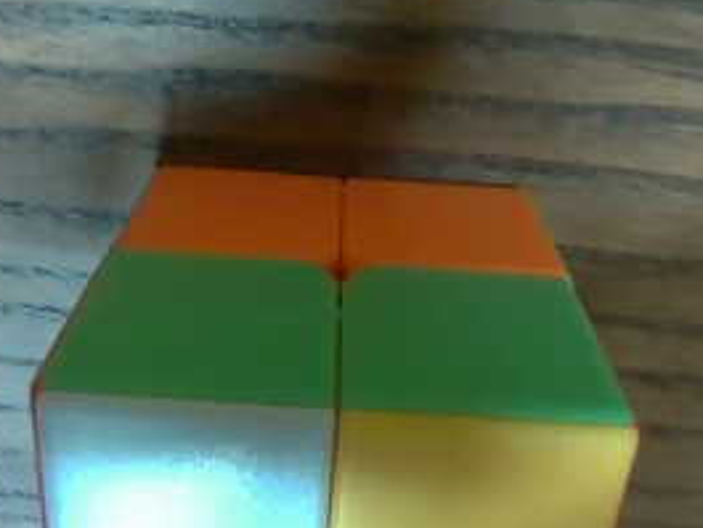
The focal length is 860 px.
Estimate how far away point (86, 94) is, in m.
0.11
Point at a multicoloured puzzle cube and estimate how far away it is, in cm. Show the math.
Position in the image: (338, 428)
Edges: (35, 425), (635, 425)
Size in pixels = 635 - 35 = 600 px
Real size ≈ 4.9 cm
Distance from the camera = focal length · real size / size in pixels = 860 · 4.9 / 600 = 7.0 cm
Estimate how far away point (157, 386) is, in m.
0.07
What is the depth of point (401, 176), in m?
0.11
